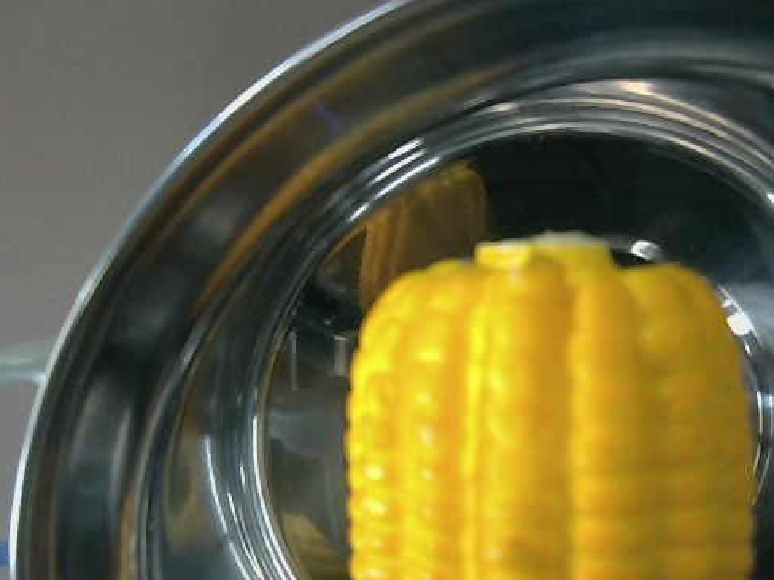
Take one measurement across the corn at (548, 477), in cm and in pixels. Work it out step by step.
Real size ≈ 5.8 cm
Edge pixels: (348, 477), (750, 477)
Apparent size = 750 - 348 = 402 px
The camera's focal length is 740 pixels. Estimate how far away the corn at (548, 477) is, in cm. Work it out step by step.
Depth = focal length · real size / apparent size = 740 · 5.8 / 402 = 10.7 cm
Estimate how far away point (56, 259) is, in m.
0.249
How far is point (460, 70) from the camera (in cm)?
12.9
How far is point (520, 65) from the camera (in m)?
0.132
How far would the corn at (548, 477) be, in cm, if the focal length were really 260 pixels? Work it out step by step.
Depth = focal length · real size / apparent size = 260 · 5.8 / 402 = 3.8 cm
